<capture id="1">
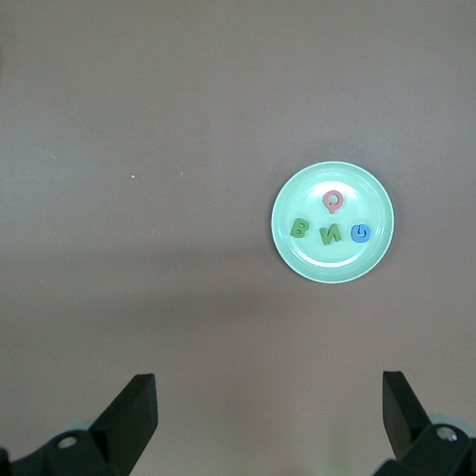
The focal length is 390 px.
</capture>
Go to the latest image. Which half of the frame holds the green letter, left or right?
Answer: Right
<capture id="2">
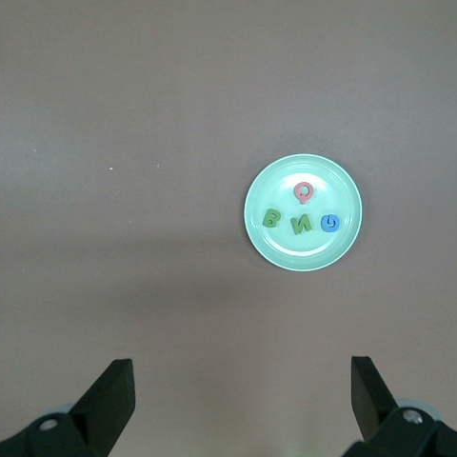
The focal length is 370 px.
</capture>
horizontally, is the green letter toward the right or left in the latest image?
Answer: Right
